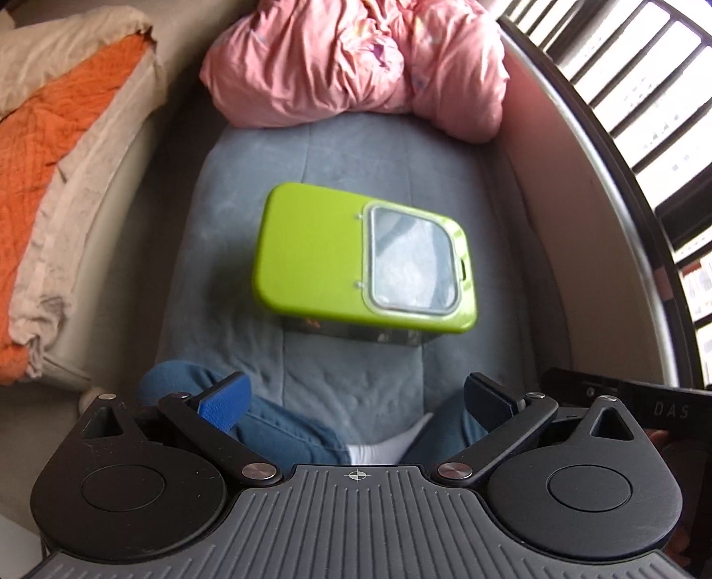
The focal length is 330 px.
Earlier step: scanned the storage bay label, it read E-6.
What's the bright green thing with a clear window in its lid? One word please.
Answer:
Box
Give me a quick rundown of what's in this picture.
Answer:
A black gripper faces a green-lidded box on a grey padded surface, with a person's jeans-clad legs nearby, pink fabric at the far end, an orange cover on the left and barred railings on the right.
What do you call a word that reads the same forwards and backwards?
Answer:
It's called a palindrome.
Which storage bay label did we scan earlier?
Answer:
The scanned storage bay label was E-6.
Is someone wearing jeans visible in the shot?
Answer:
Yes, legs in blue jeans are visible just beyond the gripper.
So how far away from us is the green-lidded box at x=311, y=254 in this picture? Reply in plain English.
Answer:
Maybe 48.2 centimetres.
